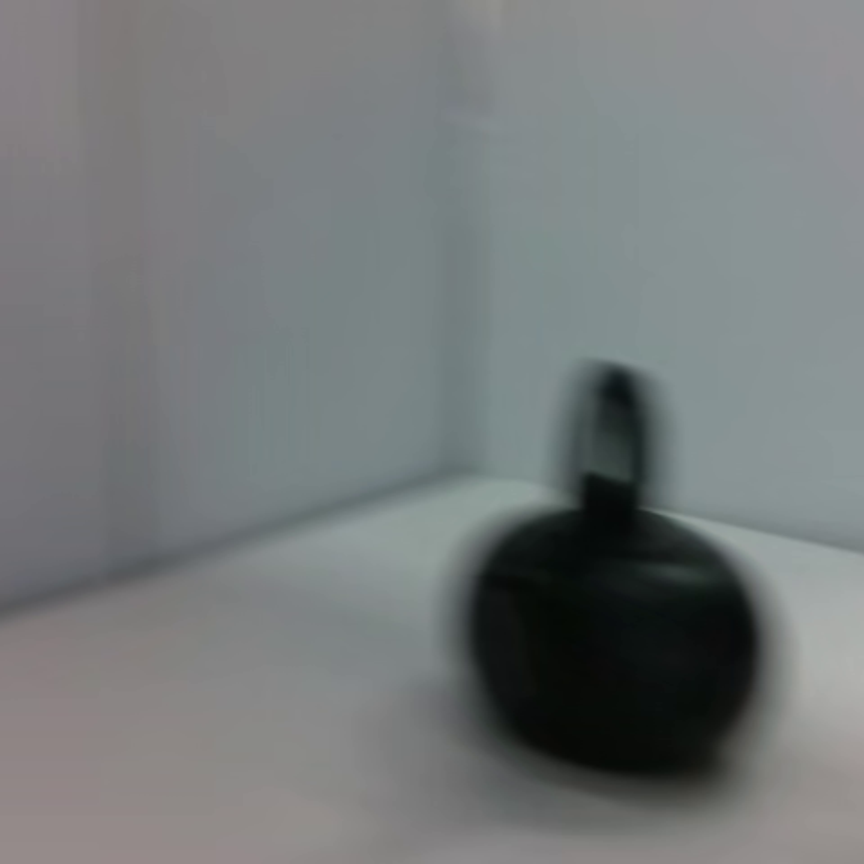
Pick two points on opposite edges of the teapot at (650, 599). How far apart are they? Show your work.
Physical span ≈ 10.5 cm
Edges: (518, 524), (756, 659)
Span in pixels = √((756 - 518)² + (659 - 524)²) = 274 px
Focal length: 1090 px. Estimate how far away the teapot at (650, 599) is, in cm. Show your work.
Distance from the camera = focal length · physical span / span in pixels = 1090 · 10.5 / 274 = 41.8 cm
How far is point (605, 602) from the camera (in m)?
0.41
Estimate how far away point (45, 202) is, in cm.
53.3
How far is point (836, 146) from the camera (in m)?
0.79
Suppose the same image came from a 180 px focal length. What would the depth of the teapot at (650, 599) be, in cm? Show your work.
Distance from the camera = focal length · physical span / span in pixels = 180 · 10.5 / 274 = 6.9 cm
